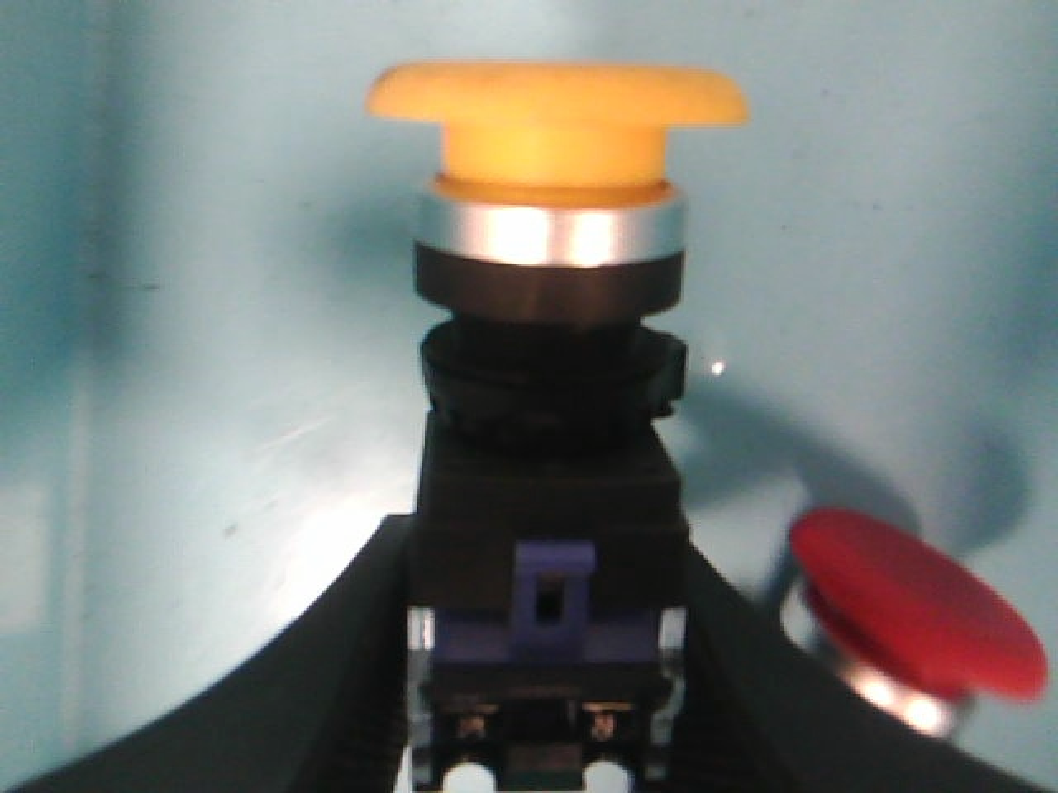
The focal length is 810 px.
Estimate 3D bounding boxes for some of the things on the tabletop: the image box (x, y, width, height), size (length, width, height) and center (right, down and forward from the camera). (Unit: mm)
red push button: [790, 509, 258, 191]; [33, 16, 33]; [57, 29, 129] mm

